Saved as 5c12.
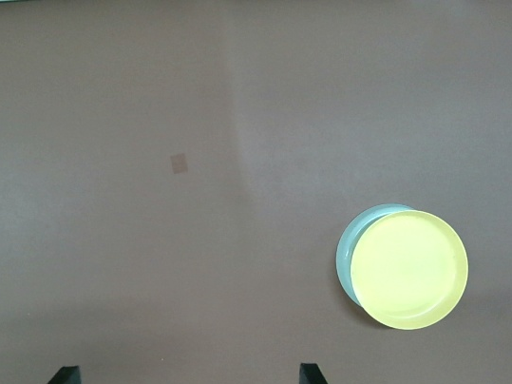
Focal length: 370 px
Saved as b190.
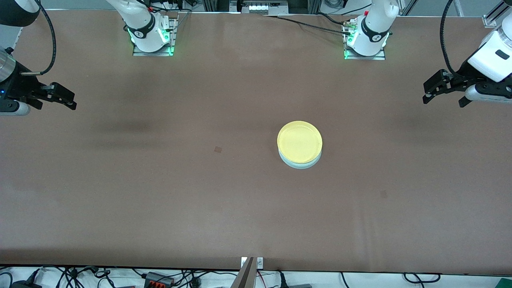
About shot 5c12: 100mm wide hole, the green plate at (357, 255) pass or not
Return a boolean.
false
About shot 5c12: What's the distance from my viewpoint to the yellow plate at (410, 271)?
around 565mm
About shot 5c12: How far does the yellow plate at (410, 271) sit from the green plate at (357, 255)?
around 91mm
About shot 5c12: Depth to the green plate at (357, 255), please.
around 554mm
